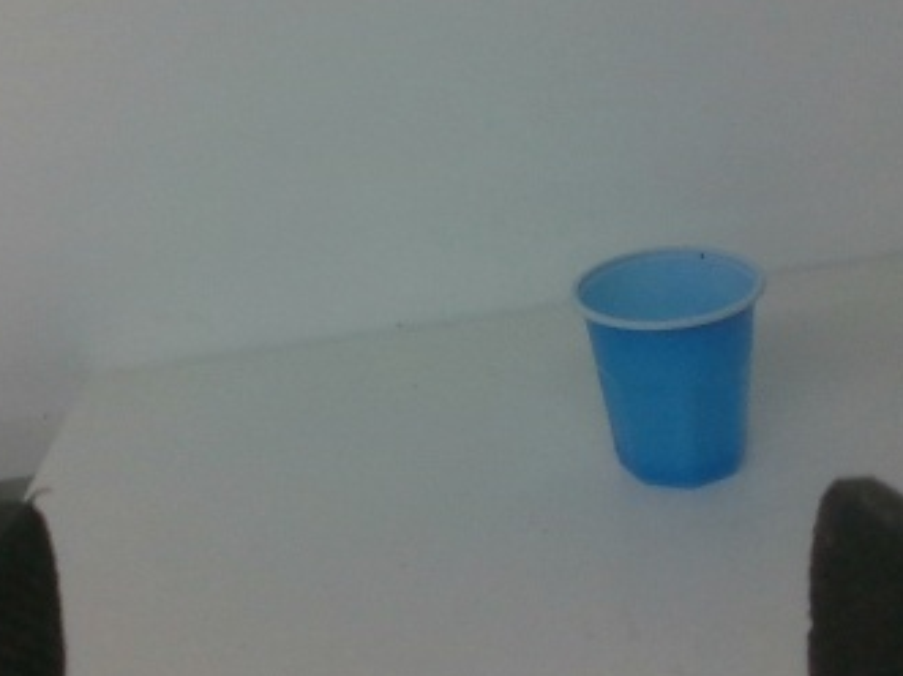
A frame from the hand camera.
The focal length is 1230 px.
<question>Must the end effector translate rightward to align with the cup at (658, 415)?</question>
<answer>yes</answer>
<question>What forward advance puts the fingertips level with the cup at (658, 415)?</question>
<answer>approx. 30.9 centimetres</answer>
